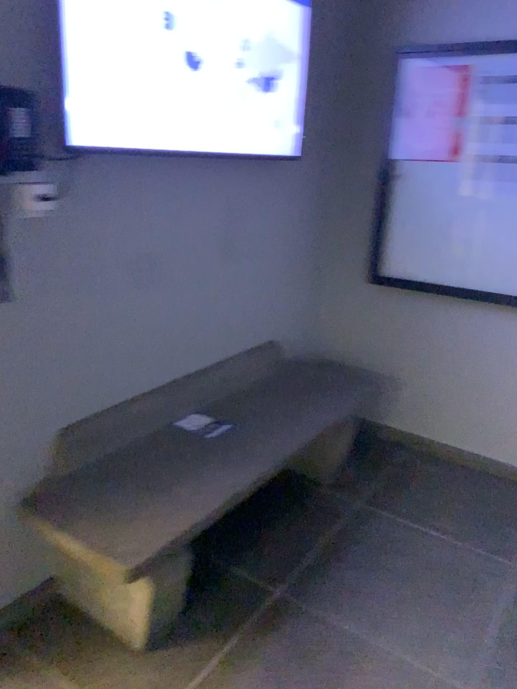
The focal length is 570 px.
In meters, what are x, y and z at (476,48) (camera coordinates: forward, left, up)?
(2.50, -0.96, 1.26)

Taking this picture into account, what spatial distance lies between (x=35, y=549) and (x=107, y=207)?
3.85 feet

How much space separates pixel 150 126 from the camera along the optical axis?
6.19ft

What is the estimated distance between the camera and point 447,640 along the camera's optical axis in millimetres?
1878

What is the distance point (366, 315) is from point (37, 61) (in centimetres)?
205

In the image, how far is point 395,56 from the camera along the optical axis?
270 centimetres

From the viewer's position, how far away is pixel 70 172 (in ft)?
5.78

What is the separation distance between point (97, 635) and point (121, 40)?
186cm

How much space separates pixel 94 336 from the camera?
1.97m

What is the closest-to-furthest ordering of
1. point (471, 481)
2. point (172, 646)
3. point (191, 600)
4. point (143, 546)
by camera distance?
point (143, 546) < point (172, 646) < point (191, 600) < point (471, 481)

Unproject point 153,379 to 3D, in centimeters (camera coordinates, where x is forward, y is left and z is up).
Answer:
(229, 42, -17)

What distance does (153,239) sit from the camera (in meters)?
2.13

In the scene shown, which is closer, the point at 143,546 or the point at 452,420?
the point at 143,546

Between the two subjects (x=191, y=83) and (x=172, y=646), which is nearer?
(x=172, y=646)

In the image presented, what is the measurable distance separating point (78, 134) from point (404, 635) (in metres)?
1.89

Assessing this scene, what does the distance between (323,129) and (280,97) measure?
0.49 metres

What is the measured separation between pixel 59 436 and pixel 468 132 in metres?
2.16

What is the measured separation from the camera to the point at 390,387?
3121 millimetres

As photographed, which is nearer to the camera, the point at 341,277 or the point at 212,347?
the point at 212,347

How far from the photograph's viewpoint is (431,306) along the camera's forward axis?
9.45ft

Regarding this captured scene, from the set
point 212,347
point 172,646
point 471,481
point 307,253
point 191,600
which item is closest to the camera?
point 172,646

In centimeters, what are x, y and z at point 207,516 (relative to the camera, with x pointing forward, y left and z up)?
(174, 15, -55)

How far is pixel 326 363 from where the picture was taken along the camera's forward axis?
10.6ft
